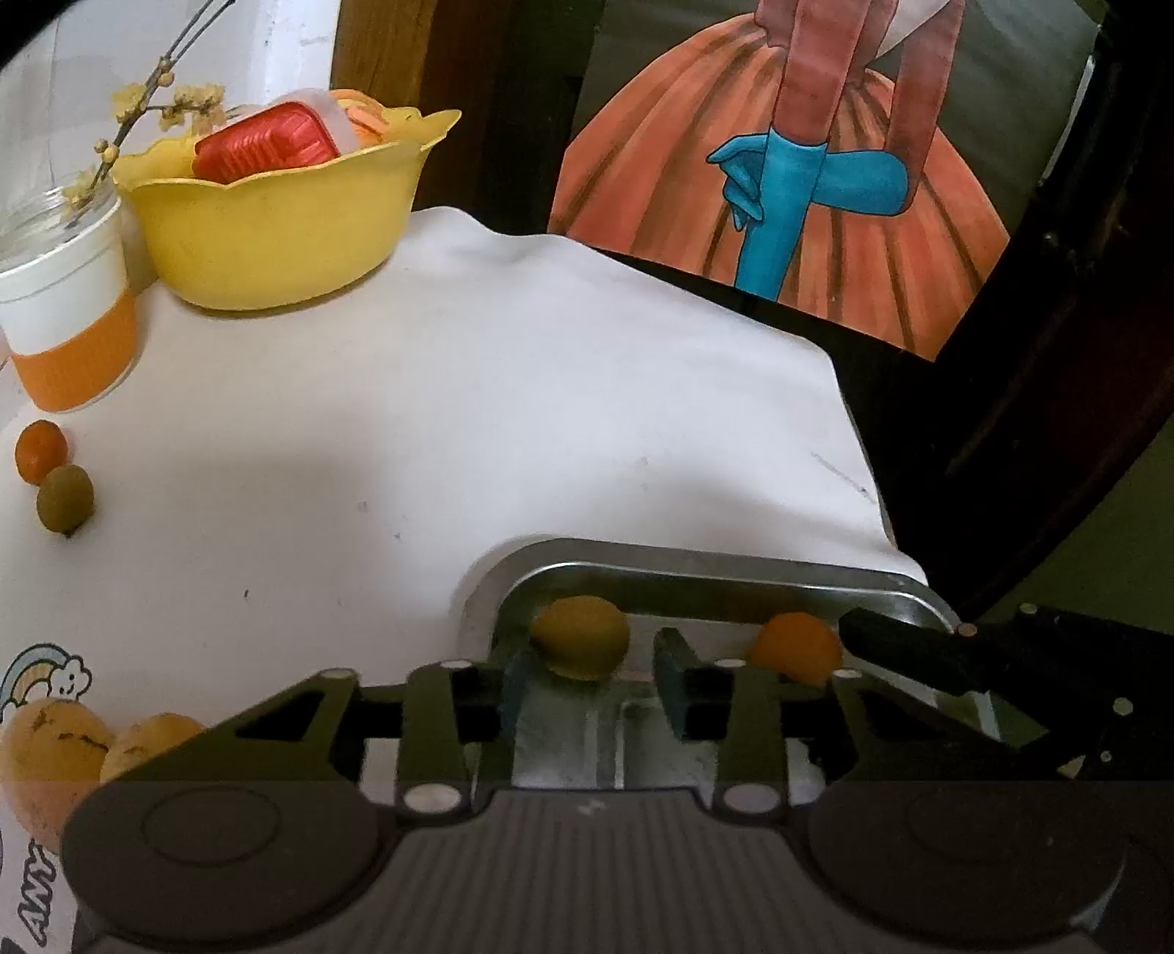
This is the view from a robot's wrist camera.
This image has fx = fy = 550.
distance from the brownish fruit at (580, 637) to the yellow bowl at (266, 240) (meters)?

0.235m

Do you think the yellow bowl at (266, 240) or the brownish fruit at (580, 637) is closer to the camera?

the brownish fruit

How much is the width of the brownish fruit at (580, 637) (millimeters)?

26mm

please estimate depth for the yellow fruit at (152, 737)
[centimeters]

8.9cm

